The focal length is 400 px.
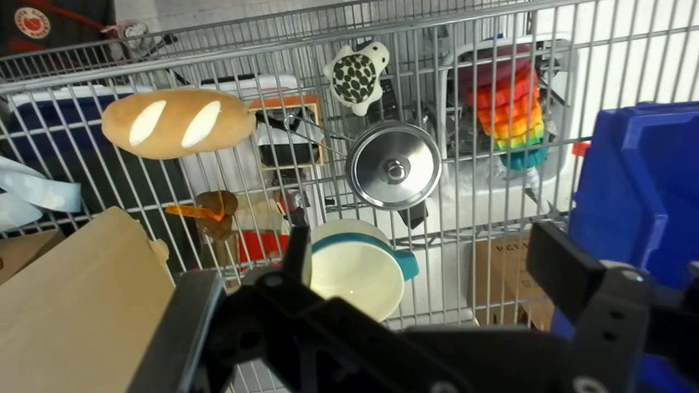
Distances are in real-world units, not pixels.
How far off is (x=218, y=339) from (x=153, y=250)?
1.385 feet

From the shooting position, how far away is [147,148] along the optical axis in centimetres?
36.7

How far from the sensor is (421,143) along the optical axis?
40.1 cm

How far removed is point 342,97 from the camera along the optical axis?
38.7 cm

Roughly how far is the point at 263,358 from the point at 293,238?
0.04m

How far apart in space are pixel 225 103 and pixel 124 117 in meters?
0.09

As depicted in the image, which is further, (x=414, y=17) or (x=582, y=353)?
(x=414, y=17)

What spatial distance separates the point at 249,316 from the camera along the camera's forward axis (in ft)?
0.37

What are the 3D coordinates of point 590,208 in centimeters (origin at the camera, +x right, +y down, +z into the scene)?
(25.5, 1.2, 42.5)

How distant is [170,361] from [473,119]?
2.606 feet

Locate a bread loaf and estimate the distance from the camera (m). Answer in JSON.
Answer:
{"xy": [177, 123], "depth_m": 0.357}

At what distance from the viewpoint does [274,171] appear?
0.81 m

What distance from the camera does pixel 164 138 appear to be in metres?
0.36

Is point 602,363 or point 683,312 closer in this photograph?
point 602,363

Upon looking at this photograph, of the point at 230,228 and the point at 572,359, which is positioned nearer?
the point at 572,359

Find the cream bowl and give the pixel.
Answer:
(355, 273)

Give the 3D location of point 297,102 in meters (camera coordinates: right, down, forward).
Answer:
(-0.098, -0.179, 0.757)

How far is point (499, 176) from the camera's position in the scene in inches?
35.78

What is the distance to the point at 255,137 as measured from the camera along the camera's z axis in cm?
77.9

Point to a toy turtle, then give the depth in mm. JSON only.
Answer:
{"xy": [355, 77], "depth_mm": 374}
